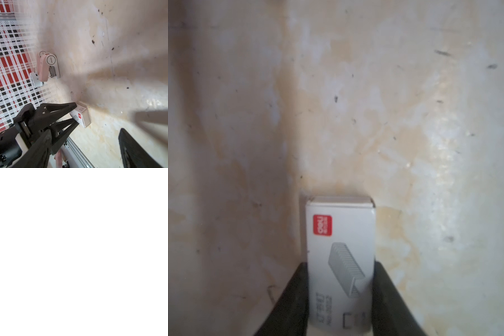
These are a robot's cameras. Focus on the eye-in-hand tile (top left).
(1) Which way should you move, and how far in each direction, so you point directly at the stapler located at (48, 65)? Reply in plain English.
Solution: To face the stapler located at (48, 65) head-on, the hand should translate 3.3 in left and 0.7 in up.
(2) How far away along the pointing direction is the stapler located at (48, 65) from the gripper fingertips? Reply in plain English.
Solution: The stapler located at (48, 65) lies ahead of the gripper tips, along the gripper axis, by 6.2 in.
